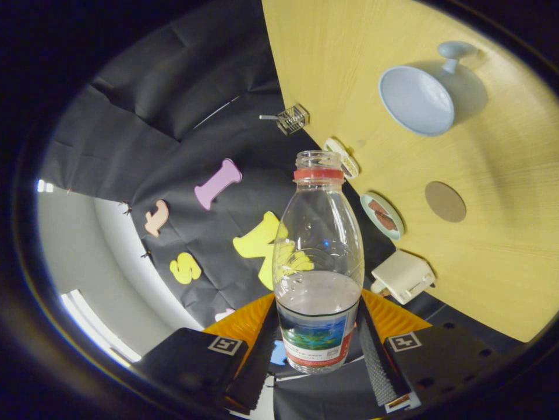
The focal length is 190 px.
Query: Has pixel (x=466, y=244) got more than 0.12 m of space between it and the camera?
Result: Yep
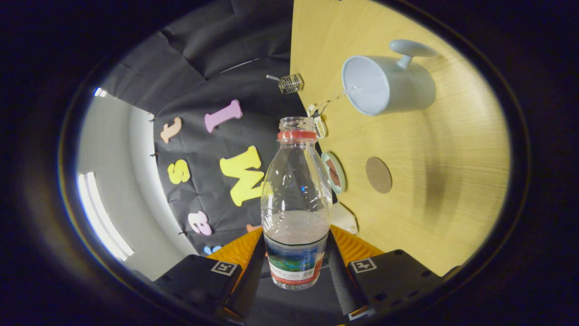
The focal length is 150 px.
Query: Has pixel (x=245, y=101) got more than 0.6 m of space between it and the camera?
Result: Yep
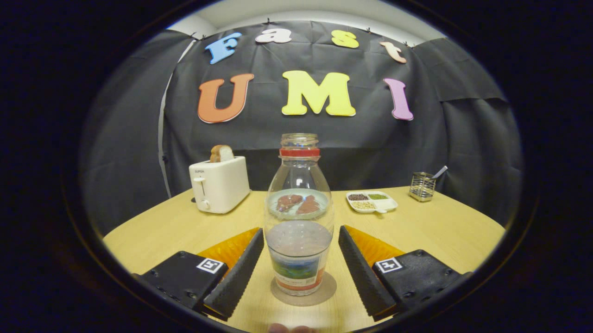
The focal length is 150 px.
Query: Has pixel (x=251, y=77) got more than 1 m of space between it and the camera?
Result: Nope
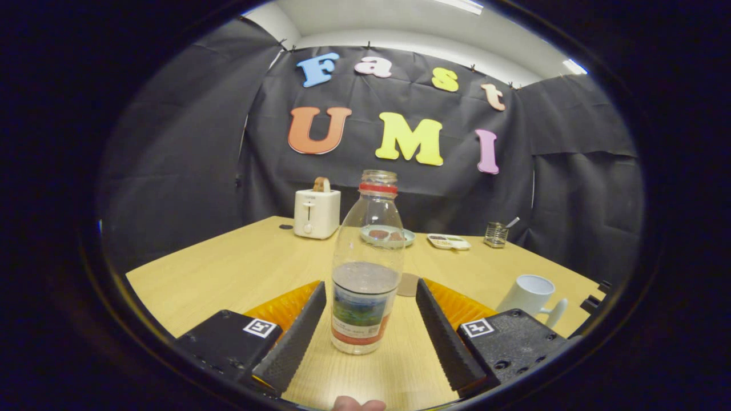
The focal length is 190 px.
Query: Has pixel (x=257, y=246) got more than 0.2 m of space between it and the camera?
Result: Yep
